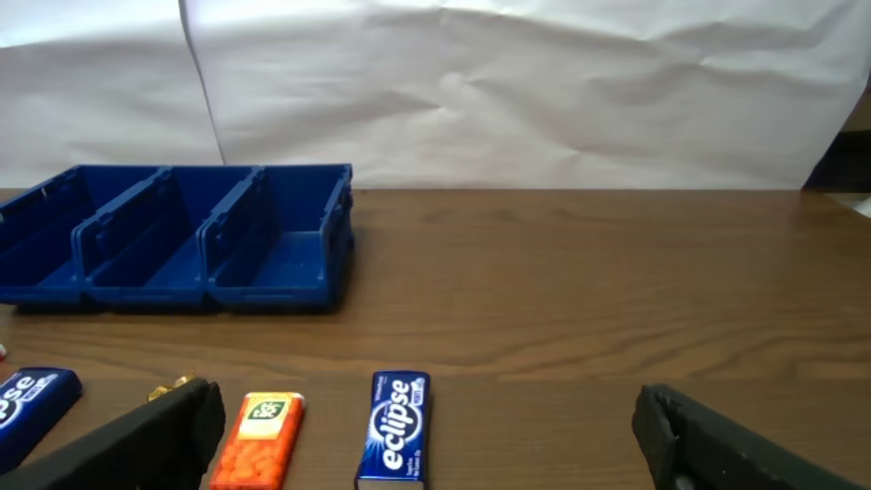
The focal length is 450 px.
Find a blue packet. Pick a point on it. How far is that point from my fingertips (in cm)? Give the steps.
Where the fingertips would meet: at (434, 386), depth ≈ 9.9 cm
Blue packet: at (398, 434), depth ≈ 25.7 cm
Ahead = object depth − fingertip depth = 25.7 − 9.9 = 15.8 cm
Right of the fingertips ≈ -2.0 cm
Down from the fingertips ≈ 7.7 cm
Total distance = √(ahead² + right² + down²) = √(15.8² + (-2.0)² + 7.7²) = 17.7 cm
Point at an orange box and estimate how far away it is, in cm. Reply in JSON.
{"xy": [255, 455], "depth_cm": 25.4}
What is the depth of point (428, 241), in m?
0.49
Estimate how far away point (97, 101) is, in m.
0.56
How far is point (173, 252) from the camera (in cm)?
46.5
